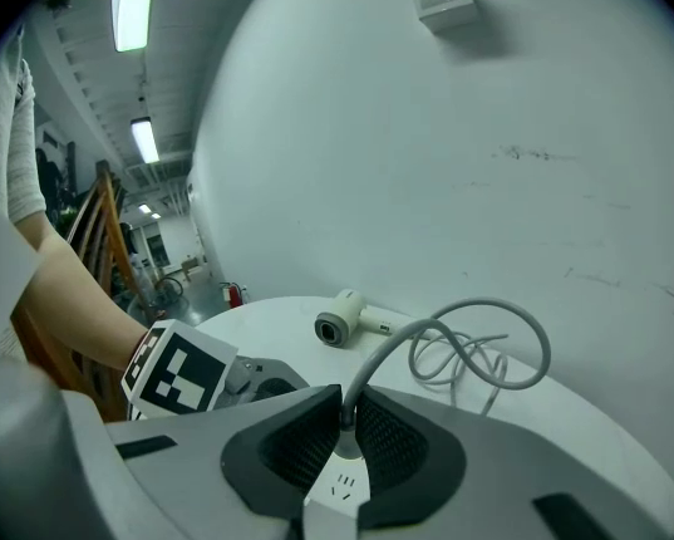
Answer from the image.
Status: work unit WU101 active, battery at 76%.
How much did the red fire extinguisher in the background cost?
Can't tell from the photo.
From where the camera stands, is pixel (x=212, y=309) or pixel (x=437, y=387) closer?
pixel (x=437, y=387)
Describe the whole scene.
A gripper with dark textured pads is holding a white power strip by its grey cord, above a white table next to a plain wall. A hair dryer lies on the table, and a person's arm reaches in from the left beside a cube with a black and white marker. Behind them is a long indoor space with ceiling lights, a wooden railing and a red fire extinguisher.
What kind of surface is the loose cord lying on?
It is lying on a white table with a rounded edge.
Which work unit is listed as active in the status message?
The active work unit is WU101.
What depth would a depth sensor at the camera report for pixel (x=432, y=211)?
29.2 centimetres
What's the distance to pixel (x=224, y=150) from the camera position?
104.2 centimetres
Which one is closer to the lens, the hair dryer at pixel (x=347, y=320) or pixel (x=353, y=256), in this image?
the hair dryer at pixel (x=347, y=320)
